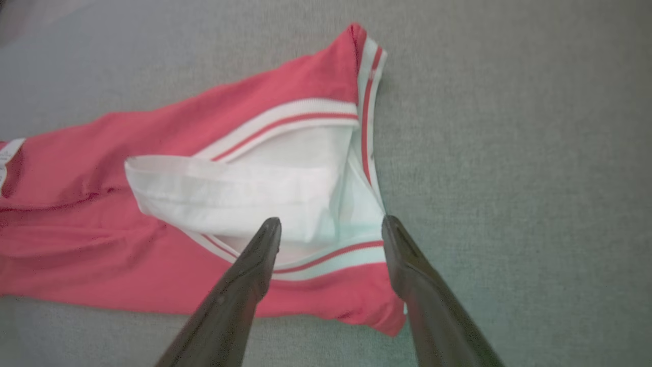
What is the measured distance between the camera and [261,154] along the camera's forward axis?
0.162 metres

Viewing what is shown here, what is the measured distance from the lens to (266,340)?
0.166m

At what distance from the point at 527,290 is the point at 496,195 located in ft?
0.181

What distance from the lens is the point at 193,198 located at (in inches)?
5.95

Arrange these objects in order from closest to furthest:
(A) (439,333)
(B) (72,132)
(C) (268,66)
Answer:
(A) (439,333), (C) (268,66), (B) (72,132)

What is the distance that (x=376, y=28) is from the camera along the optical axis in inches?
7.12

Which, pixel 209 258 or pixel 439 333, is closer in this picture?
pixel 439 333

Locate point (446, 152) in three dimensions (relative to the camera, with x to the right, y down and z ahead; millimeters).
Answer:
(75, -32, 155)

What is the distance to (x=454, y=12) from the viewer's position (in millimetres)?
171

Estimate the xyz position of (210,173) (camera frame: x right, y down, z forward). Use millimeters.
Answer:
(-73, -19, 157)

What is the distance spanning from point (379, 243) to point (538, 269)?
89mm

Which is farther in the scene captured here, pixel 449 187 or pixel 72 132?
pixel 72 132

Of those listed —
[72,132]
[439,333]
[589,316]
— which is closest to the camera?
[439,333]

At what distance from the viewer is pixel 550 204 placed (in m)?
0.139

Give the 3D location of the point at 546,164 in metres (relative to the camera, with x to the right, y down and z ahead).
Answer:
(0.129, -0.023, 0.143)

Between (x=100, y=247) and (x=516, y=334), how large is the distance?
0.293 meters

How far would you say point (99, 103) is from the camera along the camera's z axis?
0.234 meters

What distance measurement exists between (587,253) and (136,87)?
14.08 inches

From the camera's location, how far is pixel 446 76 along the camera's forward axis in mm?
163

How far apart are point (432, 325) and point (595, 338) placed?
5.54 inches

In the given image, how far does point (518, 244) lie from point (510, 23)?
14.6cm

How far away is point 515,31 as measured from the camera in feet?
0.524

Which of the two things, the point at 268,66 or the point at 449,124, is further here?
the point at 268,66
